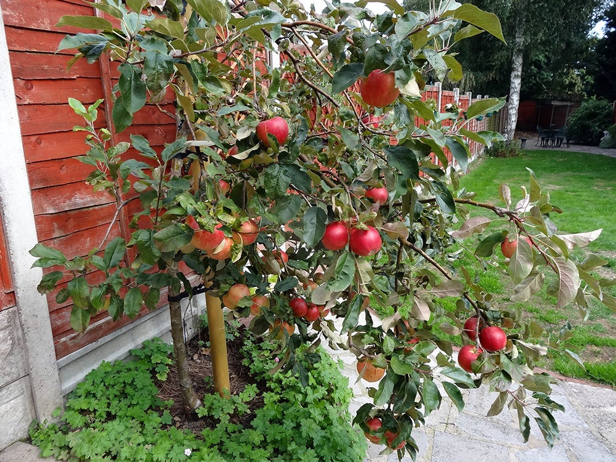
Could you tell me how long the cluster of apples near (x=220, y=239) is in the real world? 15.0 cm
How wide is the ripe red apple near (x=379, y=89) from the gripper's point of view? 7.3 cm
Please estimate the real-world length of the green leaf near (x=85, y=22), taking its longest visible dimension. 10.5 cm
